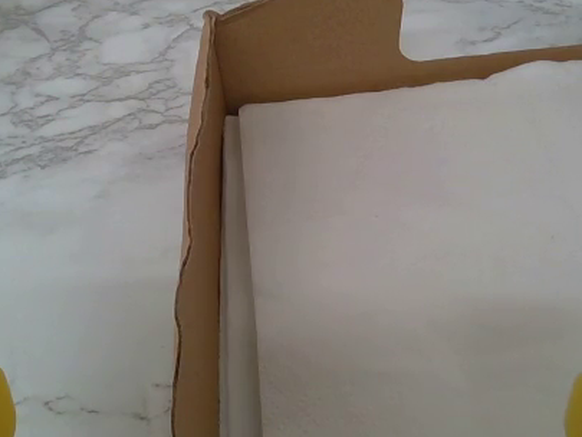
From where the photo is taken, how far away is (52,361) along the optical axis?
6.45 inches

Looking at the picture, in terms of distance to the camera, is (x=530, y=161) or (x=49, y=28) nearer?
(x=530, y=161)

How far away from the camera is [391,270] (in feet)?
0.52

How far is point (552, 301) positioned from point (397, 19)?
9.7 cm

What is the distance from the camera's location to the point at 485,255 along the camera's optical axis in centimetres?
15.9

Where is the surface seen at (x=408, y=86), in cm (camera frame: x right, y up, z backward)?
(4.2, 4.7, -20.0)

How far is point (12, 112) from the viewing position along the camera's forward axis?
0.22 metres

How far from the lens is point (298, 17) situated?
0.566ft

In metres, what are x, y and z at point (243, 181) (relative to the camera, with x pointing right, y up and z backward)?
(-0.015, 0.012, -0.178)

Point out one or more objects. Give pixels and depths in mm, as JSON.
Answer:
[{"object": "cardboard box", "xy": [197, 262], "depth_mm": 128}]

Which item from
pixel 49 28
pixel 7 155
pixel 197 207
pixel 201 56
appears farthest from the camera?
pixel 49 28

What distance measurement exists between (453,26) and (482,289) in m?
0.14

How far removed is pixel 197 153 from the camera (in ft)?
0.46

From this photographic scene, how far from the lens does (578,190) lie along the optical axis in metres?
0.17

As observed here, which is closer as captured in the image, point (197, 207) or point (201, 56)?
point (197, 207)

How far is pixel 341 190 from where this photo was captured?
0.17 metres

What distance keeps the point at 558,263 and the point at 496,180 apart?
0.03 meters

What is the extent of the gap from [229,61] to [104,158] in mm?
63
